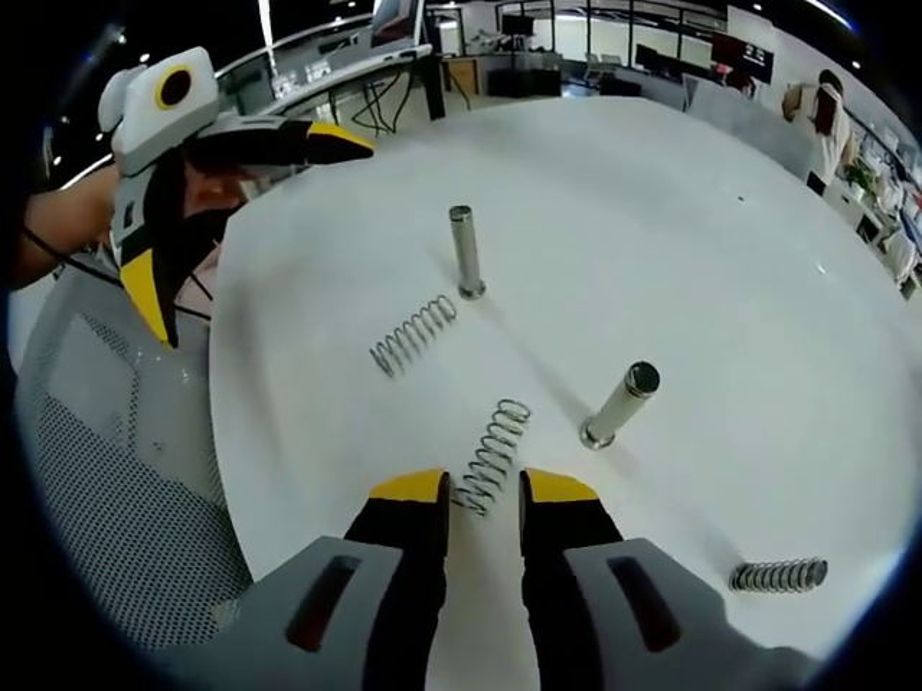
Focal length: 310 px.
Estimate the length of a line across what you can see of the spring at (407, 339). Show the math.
True size ≈ 5.7 cm
Edges: (380, 367), (448, 298)
Apparent size = √((448 − 380)² + (367 − 298)²) = 97 px
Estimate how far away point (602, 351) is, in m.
0.151
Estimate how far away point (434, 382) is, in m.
0.151
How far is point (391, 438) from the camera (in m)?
0.136
